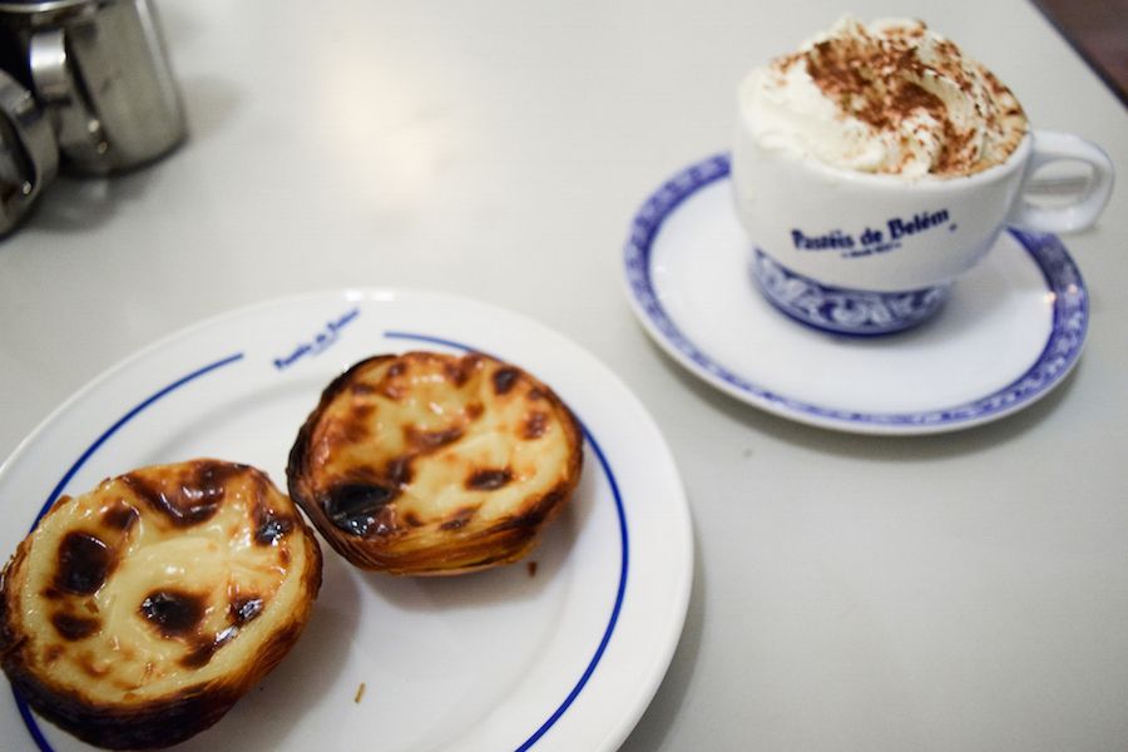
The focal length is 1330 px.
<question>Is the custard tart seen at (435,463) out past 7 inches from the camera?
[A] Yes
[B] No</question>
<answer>[A] Yes</answer>
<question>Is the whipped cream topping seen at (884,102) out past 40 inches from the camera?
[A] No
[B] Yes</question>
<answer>[A] No</answer>
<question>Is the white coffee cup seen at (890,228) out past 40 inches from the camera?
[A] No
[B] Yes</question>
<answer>[A] No</answer>
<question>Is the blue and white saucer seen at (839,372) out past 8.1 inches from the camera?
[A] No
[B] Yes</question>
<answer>[B] Yes</answer>
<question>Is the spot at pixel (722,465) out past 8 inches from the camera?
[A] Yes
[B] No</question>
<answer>[A] Yes</answer>
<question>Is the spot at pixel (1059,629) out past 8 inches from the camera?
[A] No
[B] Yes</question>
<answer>[B] Yes</answer>
